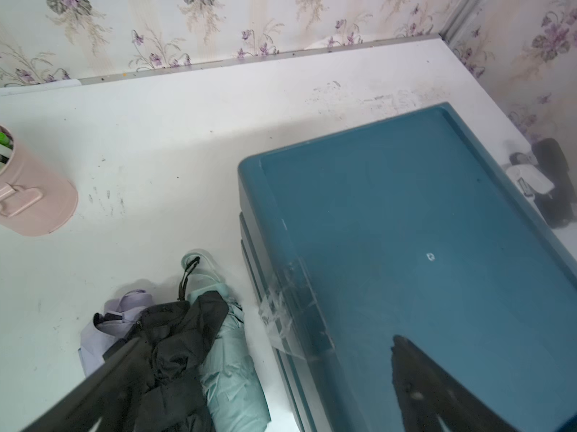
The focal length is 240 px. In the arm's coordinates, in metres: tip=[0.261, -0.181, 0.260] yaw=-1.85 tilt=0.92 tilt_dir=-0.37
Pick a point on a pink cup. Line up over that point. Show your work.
Pink cup: pixel (29, 198)
Spot straight below the gripper: (250, 341)
Error right in the picture ≈ -0.278 m
Error up in the picture ≈ 0.148 m
Picture right, in the arm's axes = (cos(yaw), sin(yaw)) = (cos(-1.85), sin(-1.85)) = (-0.276, -0.961)
Picture up, in the arm's axes = (-sin(yaw), cos(yaw)) = (0.961, -0.276)
Move = error right · picture right + error up · picture up = -0.278 · (-0.276, -0.961) + 0.148 · (0.961, -0.276) = (0.219, 0.226) m
Goal = tip + move = (0.261, -0.181) + (0.219, 0.226) = (0.480, 0.045) m
Length of the move = √(0.219² + 0.226²) = 0.315 m
Lined up already (within 0.02 m)? 0.315 ≥ 0.02, so no
